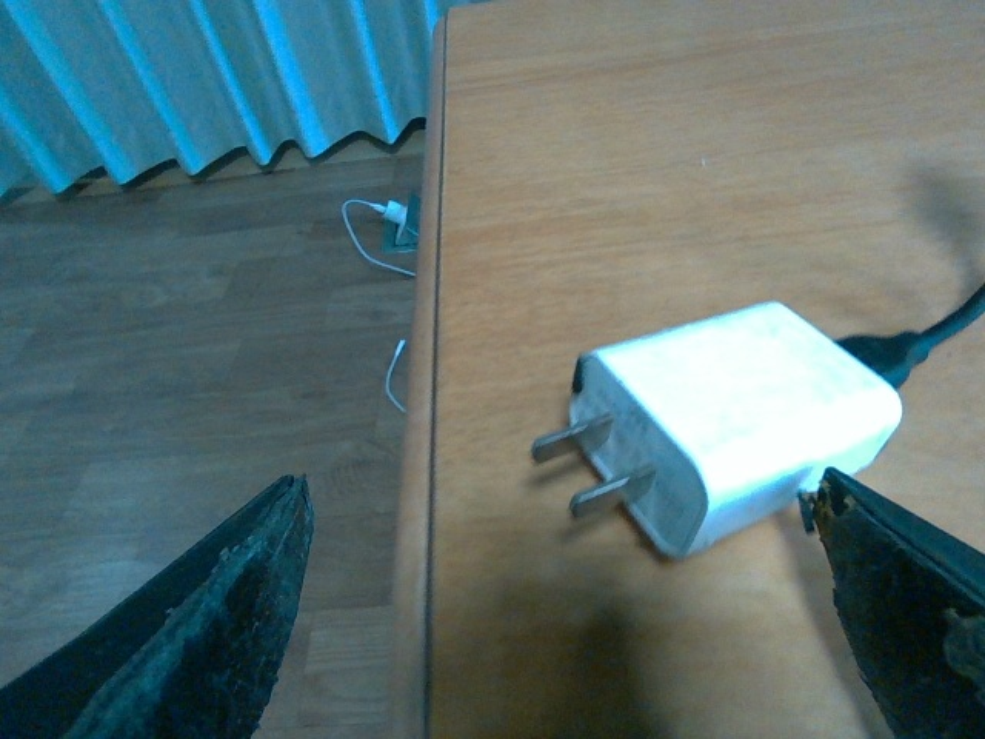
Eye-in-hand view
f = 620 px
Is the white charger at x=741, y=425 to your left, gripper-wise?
No.
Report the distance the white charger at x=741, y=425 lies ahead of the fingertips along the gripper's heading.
0.7 centimetres or so.
